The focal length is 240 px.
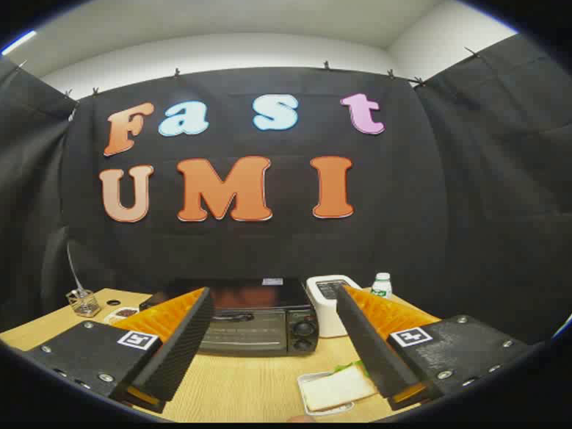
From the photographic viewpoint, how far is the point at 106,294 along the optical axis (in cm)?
74.7

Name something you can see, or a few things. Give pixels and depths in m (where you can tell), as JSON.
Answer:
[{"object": "small white tray", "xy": [336, 411]}, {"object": "small bottle", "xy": [382, 285], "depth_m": 0.618}, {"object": "glass jar", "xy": [84, 300]}, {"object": "toaster oven", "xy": [254, 317], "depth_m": 0.458}, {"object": "knobs", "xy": [303, 329], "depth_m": 0.442}, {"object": "table", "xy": [239, 389]}]

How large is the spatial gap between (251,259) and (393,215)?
1.954 feet

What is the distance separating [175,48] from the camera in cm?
103.7

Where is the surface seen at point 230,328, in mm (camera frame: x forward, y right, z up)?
(466, -120, -291)

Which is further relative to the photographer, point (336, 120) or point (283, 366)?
point (336, 120)

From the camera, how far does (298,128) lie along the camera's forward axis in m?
0.877

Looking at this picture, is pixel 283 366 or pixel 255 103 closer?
pixel 283 366

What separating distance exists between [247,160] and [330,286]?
22.91 inches

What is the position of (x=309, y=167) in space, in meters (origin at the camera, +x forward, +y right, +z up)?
(0.880, 0.089, 0.199)

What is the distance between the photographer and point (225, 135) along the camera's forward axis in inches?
34.02

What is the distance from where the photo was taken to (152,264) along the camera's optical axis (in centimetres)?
86.5

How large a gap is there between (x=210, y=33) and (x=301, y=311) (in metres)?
1.759

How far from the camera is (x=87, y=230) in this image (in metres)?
0.855

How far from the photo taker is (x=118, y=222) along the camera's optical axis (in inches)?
33.77

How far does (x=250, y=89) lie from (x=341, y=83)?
1.331 feet

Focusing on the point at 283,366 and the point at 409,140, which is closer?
the point at 283,366

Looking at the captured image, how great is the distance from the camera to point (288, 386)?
374 millimetres
